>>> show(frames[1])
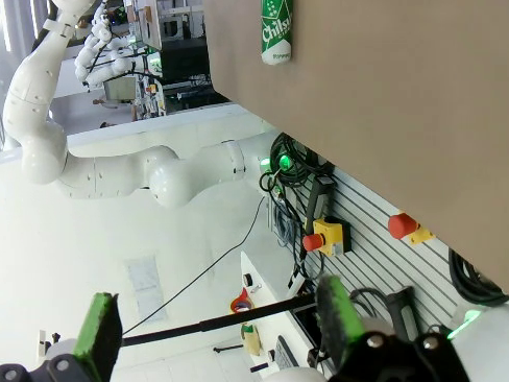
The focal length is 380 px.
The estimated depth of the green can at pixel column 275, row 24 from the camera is 0.58 meters.
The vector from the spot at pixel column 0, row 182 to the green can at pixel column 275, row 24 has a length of 1.74 meters.
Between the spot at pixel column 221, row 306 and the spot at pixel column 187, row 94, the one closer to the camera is the spot at pixel column 221, row 306.
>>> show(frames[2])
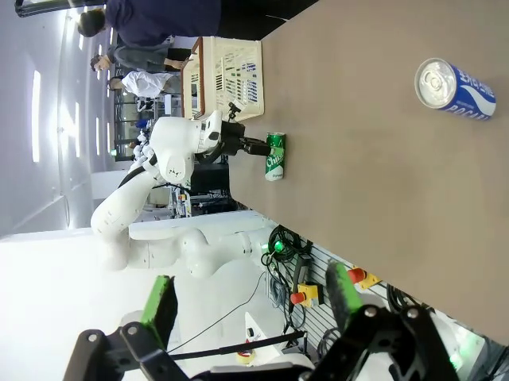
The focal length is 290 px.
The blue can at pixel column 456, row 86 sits 0.21 meters from the camera.
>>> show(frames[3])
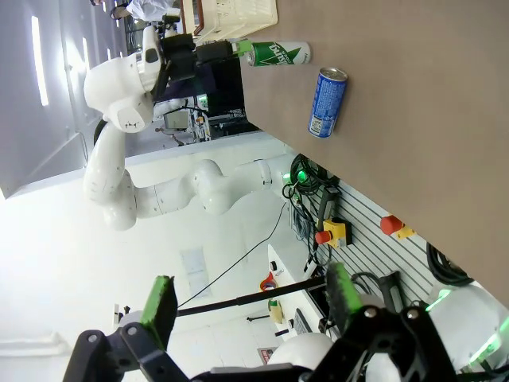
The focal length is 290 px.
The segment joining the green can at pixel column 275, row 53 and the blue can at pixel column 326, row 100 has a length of 0.15 meters.
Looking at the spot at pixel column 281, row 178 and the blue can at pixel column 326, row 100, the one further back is the spot at pixel column 281, row 178.
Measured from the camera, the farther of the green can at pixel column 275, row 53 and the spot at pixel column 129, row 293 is the spot at pixel column 129, row 293.
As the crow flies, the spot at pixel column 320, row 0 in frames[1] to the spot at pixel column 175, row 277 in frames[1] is 2.04 meters.
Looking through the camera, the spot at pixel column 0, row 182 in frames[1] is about 1.64 meters away.
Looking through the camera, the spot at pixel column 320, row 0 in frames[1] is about 0.51 meters away.
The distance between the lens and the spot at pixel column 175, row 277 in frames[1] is 2.28 meters.
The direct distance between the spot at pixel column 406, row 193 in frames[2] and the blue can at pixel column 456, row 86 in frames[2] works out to 0.25 meters.
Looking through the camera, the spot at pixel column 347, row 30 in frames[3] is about 0.42 meters away.
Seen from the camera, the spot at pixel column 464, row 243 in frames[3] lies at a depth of 0.30 meters.
